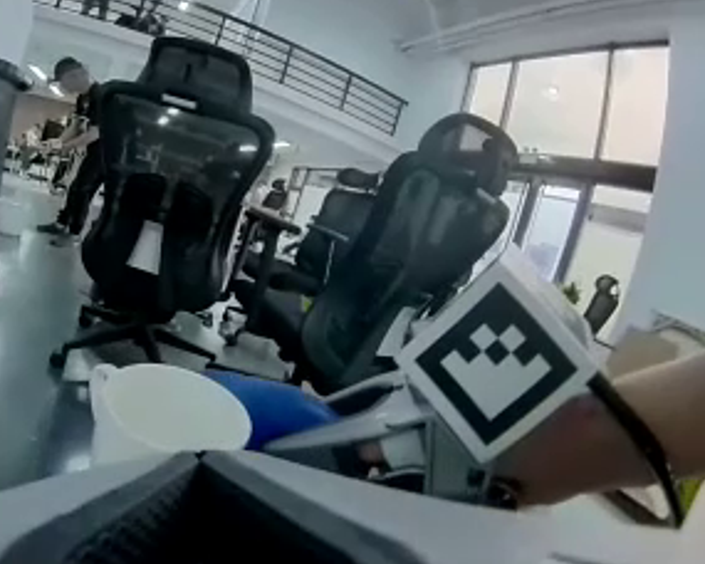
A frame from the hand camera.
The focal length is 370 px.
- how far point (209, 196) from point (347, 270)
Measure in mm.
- approximately 453 mm
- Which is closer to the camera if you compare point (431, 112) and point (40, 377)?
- point (40, 377)
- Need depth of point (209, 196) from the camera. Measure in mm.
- approximately 1015 mm
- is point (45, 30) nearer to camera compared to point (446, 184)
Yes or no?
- no
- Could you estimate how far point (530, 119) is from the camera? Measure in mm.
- approximately 5920 mm
